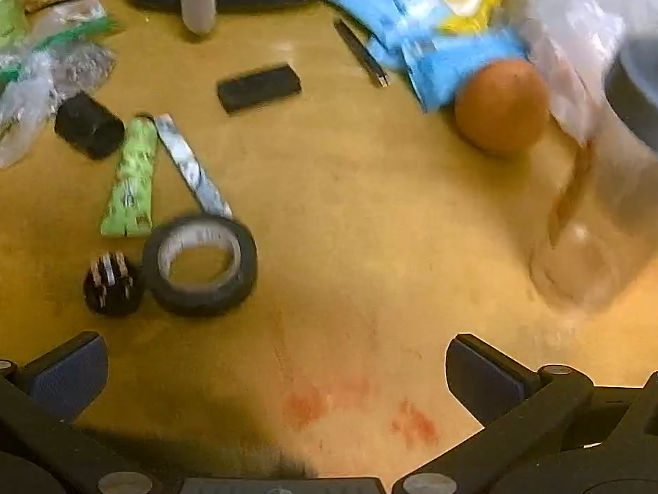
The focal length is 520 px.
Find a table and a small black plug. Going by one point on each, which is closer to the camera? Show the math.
Table: at (423, 229), depth ≈ 35.5 cm
Small black plug: at (113, 282), depth ≈ 31.1 cm
Depths: 31.1 < 35.5
Closer: small black plug
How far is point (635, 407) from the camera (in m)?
0.068
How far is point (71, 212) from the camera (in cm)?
37.2
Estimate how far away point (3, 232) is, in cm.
36.2
